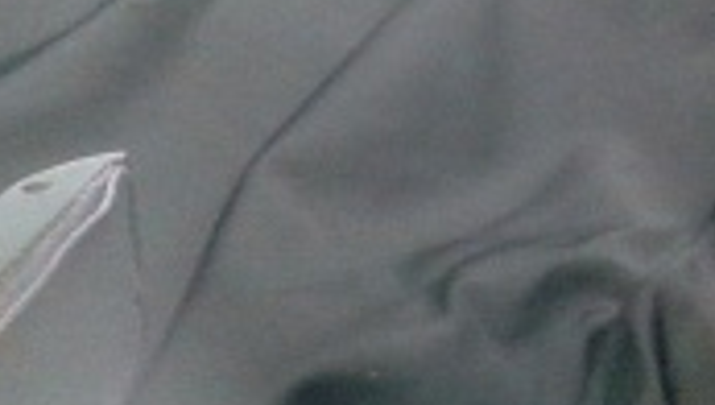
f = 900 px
- In this picture, how far from the camera is pixel [452, 2]? A rough figure will do. Tell me briefly.
- Its depth is about 211 millimetres.
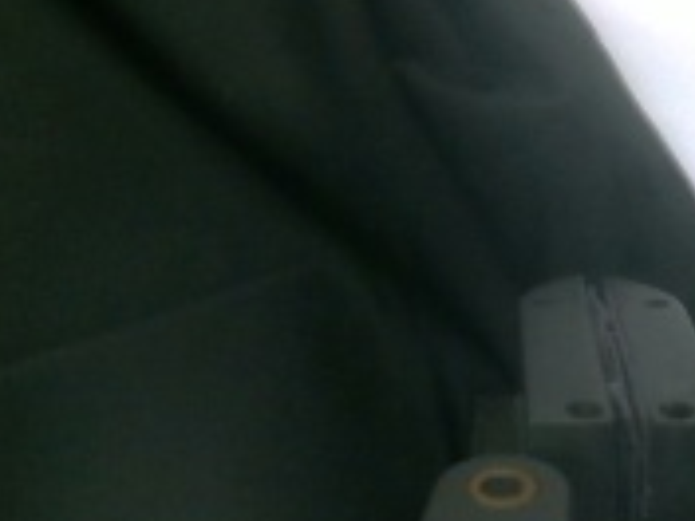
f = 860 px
- In this picture, how far from the camera is pixel [365, 487]? A rough figure will do. Tell me briefly.
- Its depth is about 139 millimetres.
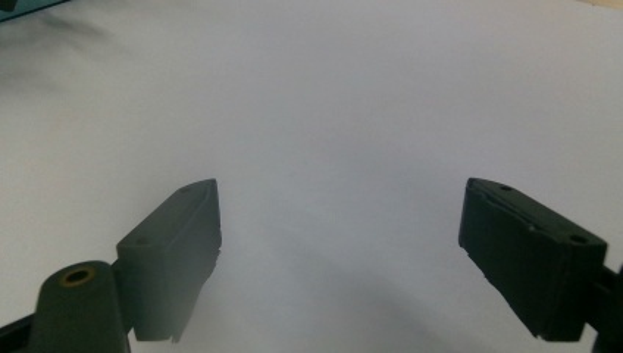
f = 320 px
- In this picture, how far from the camera is pixel [168, 289]? A rough figure will do. Tell me briefly.
- Its depth is about 65 millimetres.
